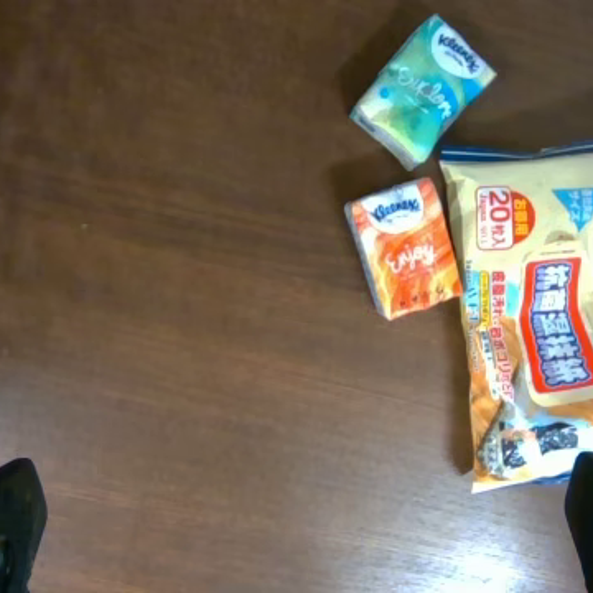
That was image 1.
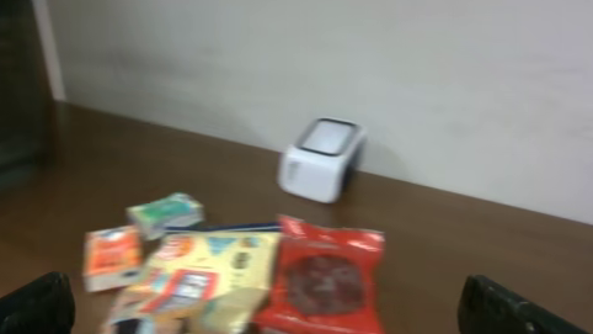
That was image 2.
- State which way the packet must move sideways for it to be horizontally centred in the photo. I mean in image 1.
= left
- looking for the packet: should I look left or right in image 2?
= left
